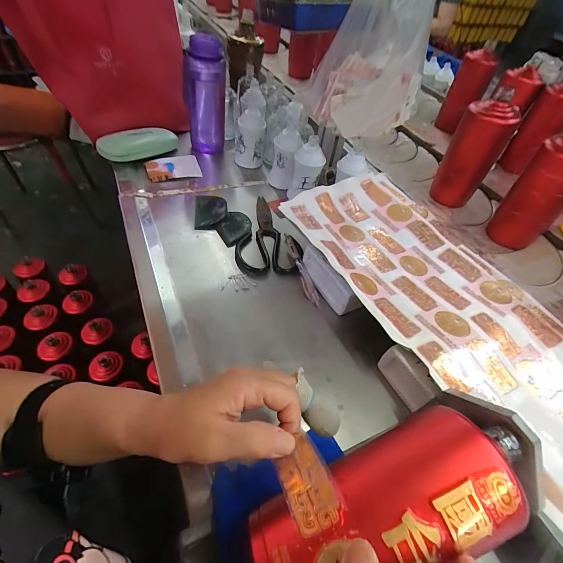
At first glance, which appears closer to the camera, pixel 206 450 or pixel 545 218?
pixel 206 450

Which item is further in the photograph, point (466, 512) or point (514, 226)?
point (514, 226)

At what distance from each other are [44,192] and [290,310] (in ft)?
5.441

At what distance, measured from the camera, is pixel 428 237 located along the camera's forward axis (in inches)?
19.25

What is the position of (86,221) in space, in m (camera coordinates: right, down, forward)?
(-0.908, -0.279, 1.476)

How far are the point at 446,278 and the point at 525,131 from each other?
493 millimetres

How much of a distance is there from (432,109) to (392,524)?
1.028 metres

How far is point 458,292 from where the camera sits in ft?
1.397

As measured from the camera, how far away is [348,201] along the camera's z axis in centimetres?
53.7

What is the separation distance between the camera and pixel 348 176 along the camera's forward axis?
1.794 feet

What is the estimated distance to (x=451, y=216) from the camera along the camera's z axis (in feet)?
1.999

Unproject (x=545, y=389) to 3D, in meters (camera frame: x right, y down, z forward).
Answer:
(0.284, 0.117, 0.342)

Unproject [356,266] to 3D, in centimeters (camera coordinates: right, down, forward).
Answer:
(10.3, -2.0, 43.5)

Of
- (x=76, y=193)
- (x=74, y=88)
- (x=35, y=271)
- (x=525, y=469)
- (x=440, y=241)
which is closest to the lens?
(x=525, y=469)

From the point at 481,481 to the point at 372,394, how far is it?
0.613 ft

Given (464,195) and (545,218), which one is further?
(464,195)

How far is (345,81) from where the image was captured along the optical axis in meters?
0.457

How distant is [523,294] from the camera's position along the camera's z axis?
43.2cm

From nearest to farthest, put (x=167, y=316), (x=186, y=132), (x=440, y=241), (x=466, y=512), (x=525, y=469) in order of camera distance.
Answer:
(x=466, y=512), (x=525, y=469), (x=167, y=316), (x=440, y=241), (x=186, y=132)

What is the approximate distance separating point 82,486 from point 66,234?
4.966ft

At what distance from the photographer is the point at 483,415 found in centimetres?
25.5

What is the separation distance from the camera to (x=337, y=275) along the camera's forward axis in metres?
0.421

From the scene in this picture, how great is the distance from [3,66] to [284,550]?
2.741 m
